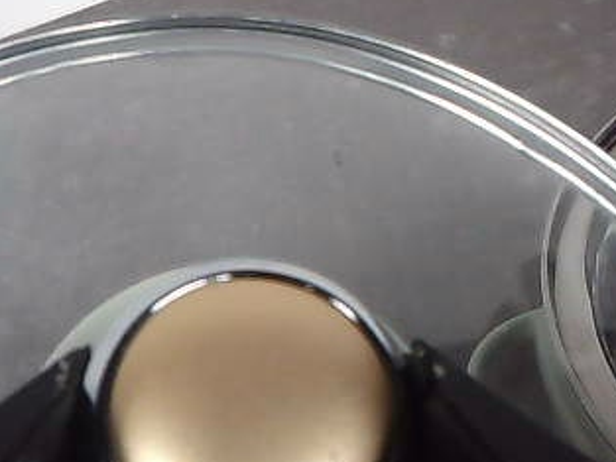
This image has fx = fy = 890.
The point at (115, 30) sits 17.4cm from the camera.
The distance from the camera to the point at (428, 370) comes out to 12.0cm.
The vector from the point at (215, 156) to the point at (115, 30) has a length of 49.4cm.
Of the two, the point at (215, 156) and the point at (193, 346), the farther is the point at (215, 156).
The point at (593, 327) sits 34.3cm from the camera.
